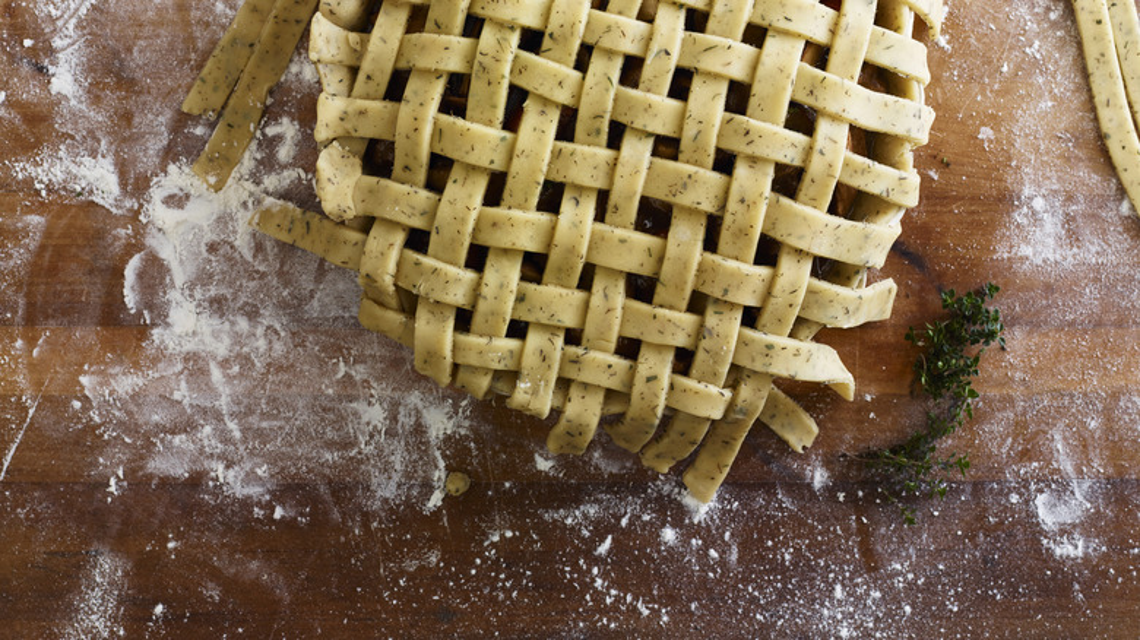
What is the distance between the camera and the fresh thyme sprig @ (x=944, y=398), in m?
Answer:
0.397m, roughly.
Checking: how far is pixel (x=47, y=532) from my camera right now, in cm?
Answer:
Close to 39.8cm.
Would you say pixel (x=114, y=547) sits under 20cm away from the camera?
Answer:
No.
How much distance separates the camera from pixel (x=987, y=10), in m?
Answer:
Somewhere near 0.397m.
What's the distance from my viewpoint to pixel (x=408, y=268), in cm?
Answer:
The depth is 33.2cm.
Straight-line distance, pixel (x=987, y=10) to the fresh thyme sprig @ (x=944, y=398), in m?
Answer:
It comes to 0.155m.
